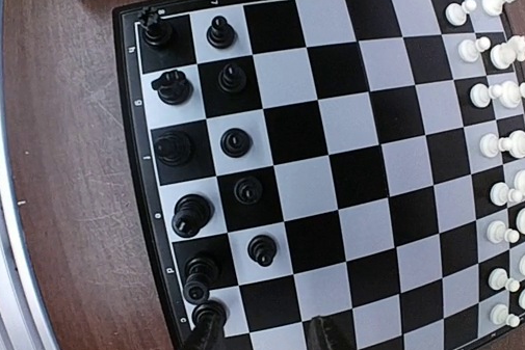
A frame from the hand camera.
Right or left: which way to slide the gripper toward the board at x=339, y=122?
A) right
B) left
A) right
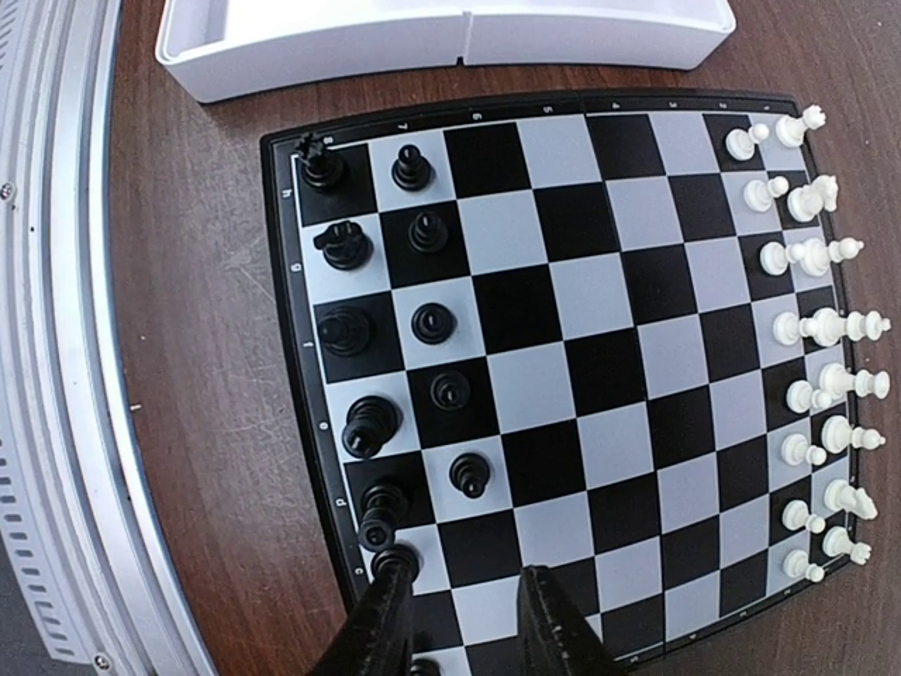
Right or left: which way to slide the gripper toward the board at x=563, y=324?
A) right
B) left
A) right
